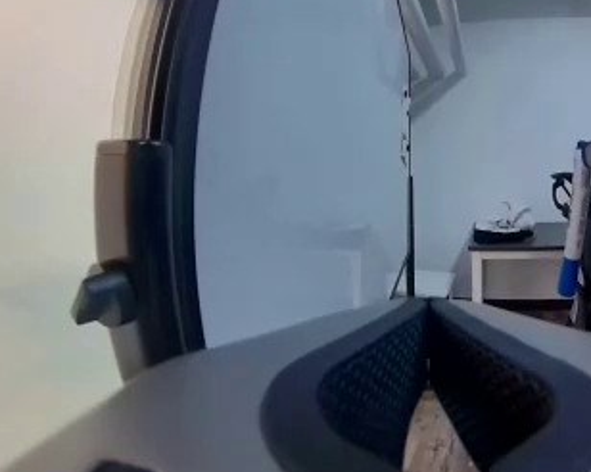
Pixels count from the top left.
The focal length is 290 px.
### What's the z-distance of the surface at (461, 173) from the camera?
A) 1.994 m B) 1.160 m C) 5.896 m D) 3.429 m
A

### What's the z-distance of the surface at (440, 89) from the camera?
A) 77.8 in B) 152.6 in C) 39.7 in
A

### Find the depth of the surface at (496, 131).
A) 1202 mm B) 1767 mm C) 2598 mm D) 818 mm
B

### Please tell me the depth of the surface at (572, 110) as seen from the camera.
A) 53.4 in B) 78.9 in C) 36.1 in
A

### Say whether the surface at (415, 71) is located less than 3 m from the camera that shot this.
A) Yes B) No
A

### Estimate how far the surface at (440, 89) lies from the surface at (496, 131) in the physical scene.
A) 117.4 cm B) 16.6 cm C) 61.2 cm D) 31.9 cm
C

